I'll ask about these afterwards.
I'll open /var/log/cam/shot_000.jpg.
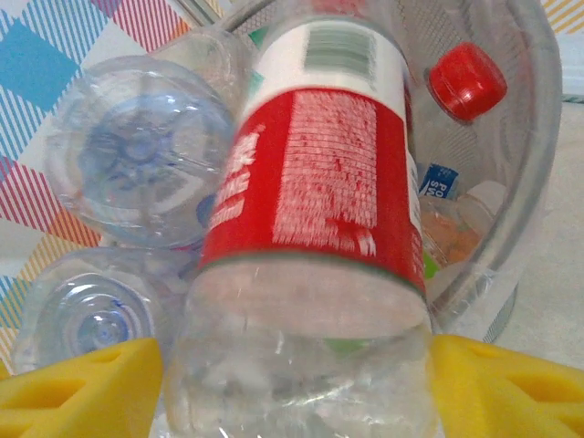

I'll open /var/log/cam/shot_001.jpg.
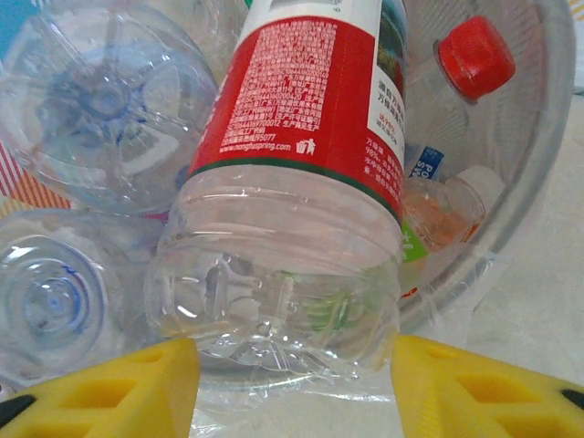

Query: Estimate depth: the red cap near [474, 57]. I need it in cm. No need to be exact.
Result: 14 cm
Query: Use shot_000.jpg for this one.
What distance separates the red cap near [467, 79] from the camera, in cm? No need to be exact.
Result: 15 cm
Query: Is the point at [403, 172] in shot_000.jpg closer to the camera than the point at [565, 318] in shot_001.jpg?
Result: yes
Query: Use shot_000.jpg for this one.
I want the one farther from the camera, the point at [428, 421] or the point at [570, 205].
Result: the point at [570, 205]
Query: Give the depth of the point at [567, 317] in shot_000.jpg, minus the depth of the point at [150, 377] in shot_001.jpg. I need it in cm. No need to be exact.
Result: 24 cm
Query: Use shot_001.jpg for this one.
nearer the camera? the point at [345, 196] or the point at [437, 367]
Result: the point at [437, 367]
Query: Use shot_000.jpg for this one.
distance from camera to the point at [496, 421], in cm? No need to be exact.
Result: 6 cm
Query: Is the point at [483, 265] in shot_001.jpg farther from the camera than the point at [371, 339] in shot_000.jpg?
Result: yes
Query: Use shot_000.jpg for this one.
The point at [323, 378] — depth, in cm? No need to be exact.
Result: 8 cm
